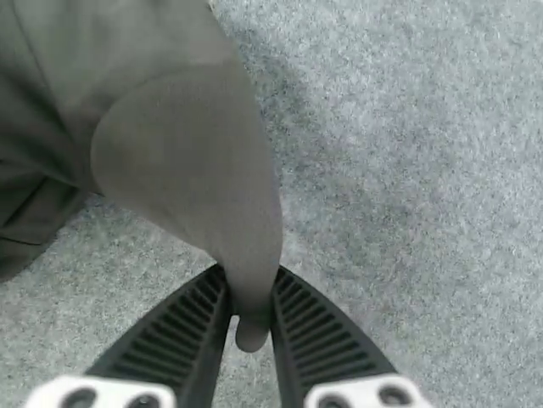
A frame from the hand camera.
Which one is deeper in the image, the spot at (21, 371) or the spot at (501, 221)?
the spot at (501, 221)
Which one is deeper in the image, the spot at (128, 263) or the spot at (451, 210)?
the spot at (451, 210)
Which one is deeper in the image, the spot at (421, 303) or the spot at (25, 330)?
the spot at (421, 303)
how far away is the spot at (501, 221) from the spot at (21, 371)
Answer in centimetres. No need to be exact.
34 centimeters
